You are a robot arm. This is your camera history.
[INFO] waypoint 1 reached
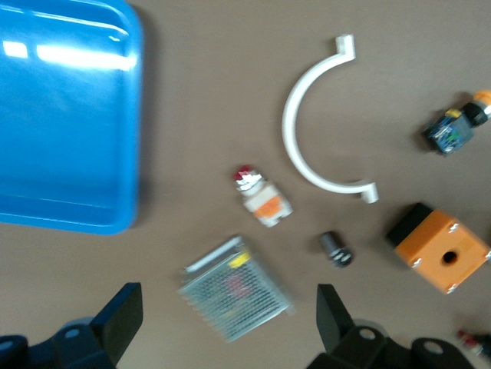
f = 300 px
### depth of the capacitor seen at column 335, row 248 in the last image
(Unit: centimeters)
36.9

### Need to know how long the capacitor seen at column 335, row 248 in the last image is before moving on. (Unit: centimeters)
5.2

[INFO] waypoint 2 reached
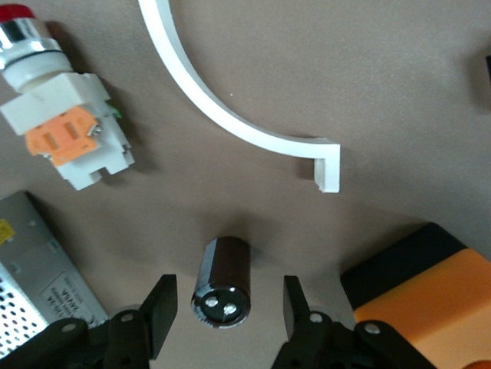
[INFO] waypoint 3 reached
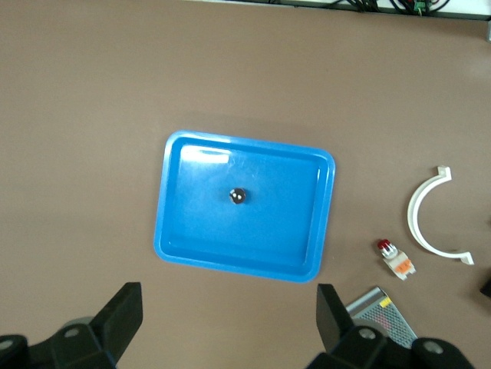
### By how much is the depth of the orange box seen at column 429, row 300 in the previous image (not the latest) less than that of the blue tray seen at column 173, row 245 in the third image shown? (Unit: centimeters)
47.4

